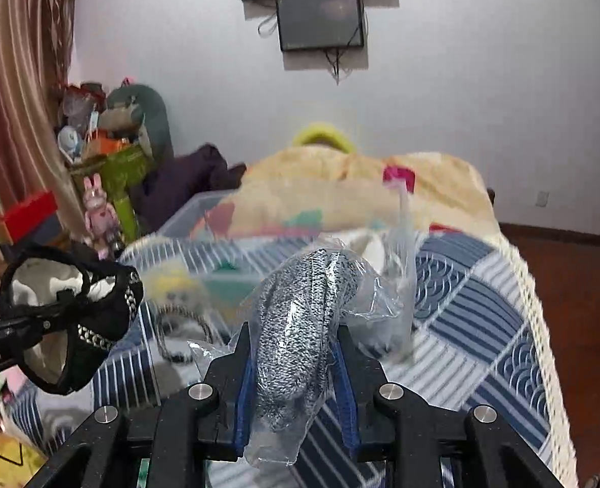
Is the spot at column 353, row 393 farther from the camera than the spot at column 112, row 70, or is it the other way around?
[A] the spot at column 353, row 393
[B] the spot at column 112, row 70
B

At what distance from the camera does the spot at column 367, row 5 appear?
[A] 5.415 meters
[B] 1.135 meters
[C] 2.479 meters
B

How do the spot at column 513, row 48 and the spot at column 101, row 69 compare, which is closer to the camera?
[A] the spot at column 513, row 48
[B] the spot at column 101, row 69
A

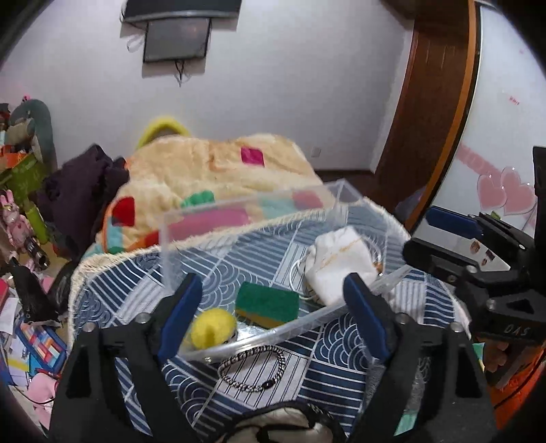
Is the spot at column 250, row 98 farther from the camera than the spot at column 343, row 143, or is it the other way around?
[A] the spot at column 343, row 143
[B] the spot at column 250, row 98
A

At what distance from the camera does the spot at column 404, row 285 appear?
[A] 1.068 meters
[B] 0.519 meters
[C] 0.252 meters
C

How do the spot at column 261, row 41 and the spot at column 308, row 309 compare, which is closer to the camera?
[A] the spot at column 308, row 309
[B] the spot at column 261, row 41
A

